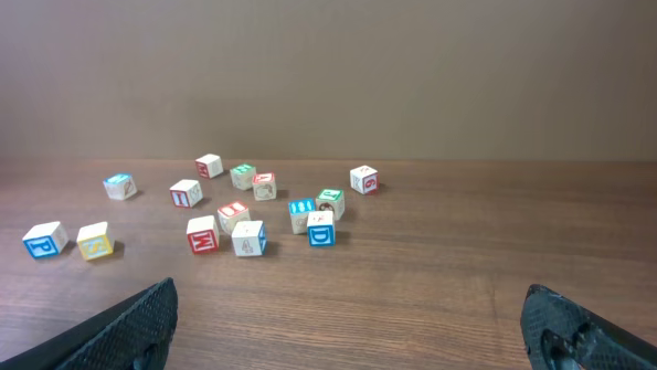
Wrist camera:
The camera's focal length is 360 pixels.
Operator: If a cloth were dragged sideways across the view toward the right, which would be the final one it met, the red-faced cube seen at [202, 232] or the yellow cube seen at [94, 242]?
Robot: The red-faced cube
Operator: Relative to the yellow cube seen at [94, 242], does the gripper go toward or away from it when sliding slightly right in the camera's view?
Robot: Away from
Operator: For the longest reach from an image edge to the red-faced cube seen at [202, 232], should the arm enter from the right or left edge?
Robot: Right
